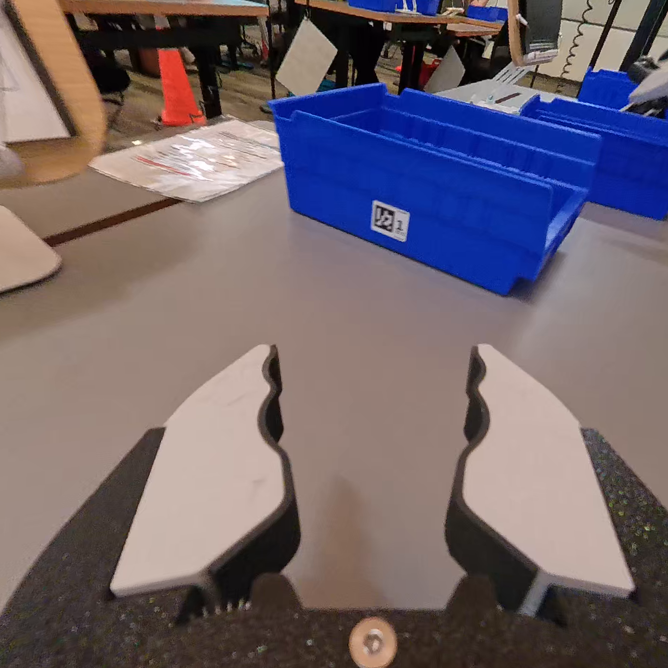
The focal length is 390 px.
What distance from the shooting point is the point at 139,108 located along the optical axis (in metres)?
3.467

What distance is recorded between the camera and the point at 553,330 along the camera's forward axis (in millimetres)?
321

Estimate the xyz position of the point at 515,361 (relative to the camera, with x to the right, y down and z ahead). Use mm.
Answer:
(143, 23, 288)

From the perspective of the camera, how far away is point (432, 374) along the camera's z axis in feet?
0.901

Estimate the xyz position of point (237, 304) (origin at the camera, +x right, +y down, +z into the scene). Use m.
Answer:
(-0.076, -0.021, 0.330)

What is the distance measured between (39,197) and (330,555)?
18.79 inches

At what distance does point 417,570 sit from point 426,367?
0.143 m

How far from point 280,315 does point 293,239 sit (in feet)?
0.421

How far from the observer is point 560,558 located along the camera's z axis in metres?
0.055

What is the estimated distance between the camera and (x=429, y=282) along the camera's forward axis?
1.209ft

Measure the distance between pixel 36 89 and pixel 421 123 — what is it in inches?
15.66

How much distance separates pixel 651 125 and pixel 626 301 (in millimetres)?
556

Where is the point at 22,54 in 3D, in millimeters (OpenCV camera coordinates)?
(-181, -162, 275)

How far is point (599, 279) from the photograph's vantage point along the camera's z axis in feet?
1.276

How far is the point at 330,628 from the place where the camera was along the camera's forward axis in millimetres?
46

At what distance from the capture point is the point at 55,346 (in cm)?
28.5

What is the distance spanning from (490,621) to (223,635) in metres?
0.035

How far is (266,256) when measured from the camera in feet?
1.280
